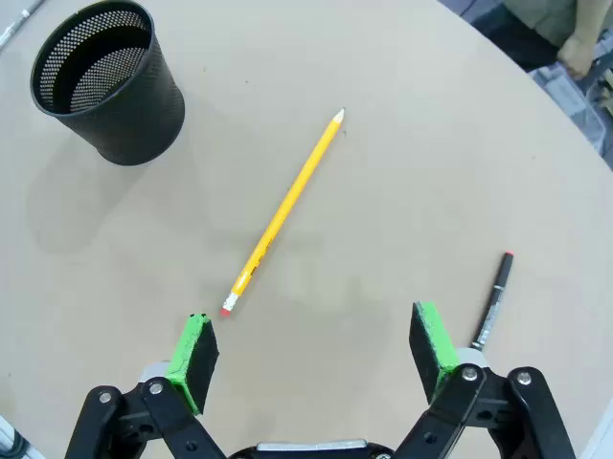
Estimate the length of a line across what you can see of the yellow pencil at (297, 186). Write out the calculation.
Real size ≈ 18.0 cm
Endpoints: (222, 315), (343, 109)
Size in pixels = √((343 - 222)² + (315 - 109)²) = 239 px
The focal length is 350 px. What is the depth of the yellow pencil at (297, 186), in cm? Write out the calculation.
Depth = focal length × real size / size in pixels = 350 × 18.0 / 239 = 26.4 cm
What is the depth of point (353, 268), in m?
0.253
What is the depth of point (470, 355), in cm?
10.6
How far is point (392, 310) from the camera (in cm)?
25.4
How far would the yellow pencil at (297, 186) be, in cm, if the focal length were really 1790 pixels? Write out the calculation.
Depth = focal length × real size / size in pixels = 1790 × 18.0 / 239 = 134.8 cm
